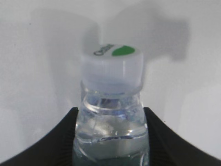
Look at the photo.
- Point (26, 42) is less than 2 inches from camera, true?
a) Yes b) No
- b
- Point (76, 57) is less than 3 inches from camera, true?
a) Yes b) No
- b
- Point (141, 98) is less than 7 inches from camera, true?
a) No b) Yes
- b
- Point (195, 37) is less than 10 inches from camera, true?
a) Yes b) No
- a
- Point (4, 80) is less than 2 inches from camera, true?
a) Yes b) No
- b
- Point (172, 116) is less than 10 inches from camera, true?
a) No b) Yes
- b
